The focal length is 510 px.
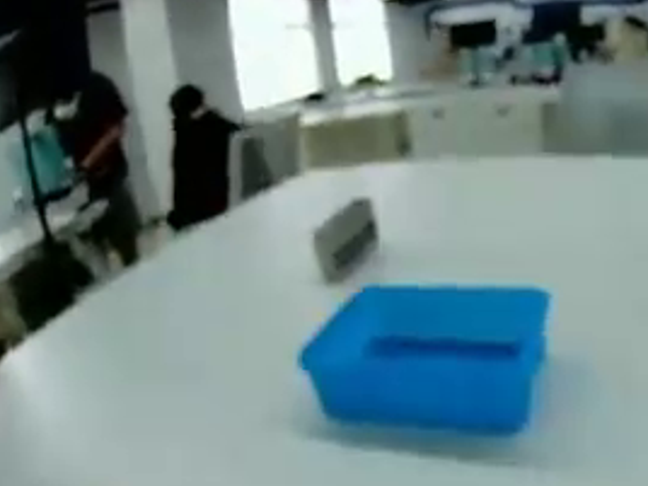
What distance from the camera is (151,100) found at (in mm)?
3928

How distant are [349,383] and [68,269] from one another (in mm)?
2221

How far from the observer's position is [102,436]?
1.456 ft

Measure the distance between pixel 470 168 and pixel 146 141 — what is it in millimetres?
3630

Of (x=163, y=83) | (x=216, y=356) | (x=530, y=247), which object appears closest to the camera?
(x=216, y=356)

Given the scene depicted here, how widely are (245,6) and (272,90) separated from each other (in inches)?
38.17

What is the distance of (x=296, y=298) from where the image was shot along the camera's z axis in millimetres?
605

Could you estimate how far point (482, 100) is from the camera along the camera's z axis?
2.60 metres

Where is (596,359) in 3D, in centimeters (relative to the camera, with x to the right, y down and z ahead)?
(20.6, 8.8, 34.3)

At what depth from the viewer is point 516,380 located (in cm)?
28.9

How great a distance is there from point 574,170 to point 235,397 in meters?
0.73

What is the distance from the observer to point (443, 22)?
5157 mm

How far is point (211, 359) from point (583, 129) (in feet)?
4.66

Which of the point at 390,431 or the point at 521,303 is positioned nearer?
the point at 390,431

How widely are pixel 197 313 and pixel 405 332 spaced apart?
0.32m

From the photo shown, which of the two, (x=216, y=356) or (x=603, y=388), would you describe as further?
(x=216, y=356)

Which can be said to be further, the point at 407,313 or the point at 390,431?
the point at 407,313

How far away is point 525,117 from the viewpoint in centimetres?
247.5

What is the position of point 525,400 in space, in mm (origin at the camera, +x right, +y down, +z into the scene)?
(126, 100, 294)

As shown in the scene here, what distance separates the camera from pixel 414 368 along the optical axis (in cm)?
32.1

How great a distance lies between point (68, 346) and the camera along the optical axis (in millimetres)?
695

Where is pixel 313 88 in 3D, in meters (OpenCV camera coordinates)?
(-0.211, -1.752, 5.711)

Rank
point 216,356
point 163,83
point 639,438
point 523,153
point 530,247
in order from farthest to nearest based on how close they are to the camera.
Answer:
point 163,83 → point 523,153 → point 530,247 → point 216,356 → point 639,438
